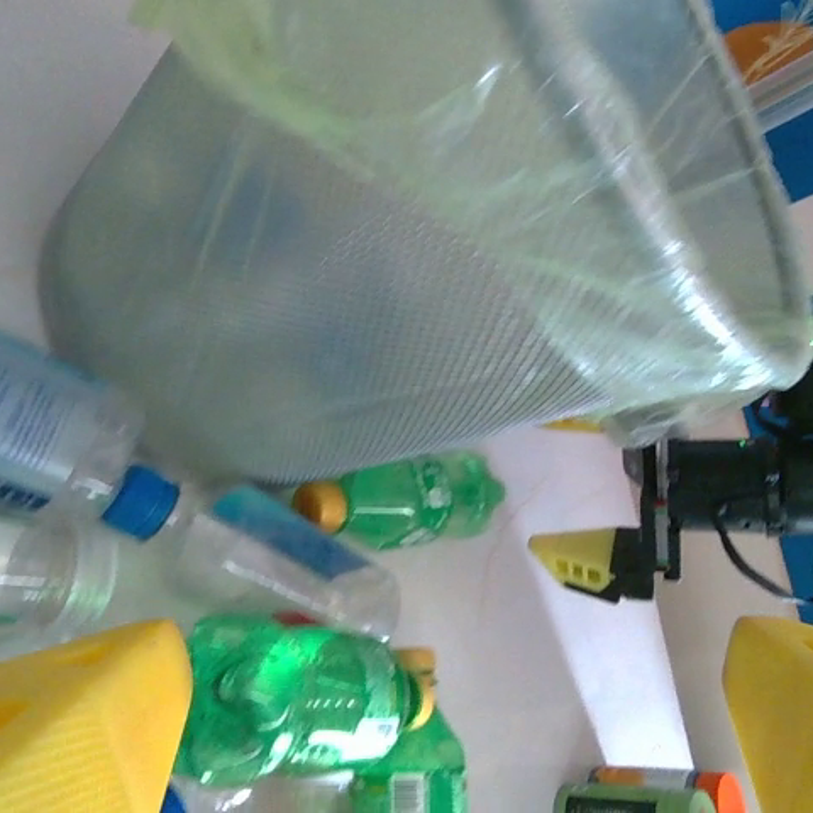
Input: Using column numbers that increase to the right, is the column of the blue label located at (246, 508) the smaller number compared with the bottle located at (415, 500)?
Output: yes
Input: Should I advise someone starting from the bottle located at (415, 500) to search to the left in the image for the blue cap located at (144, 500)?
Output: yes
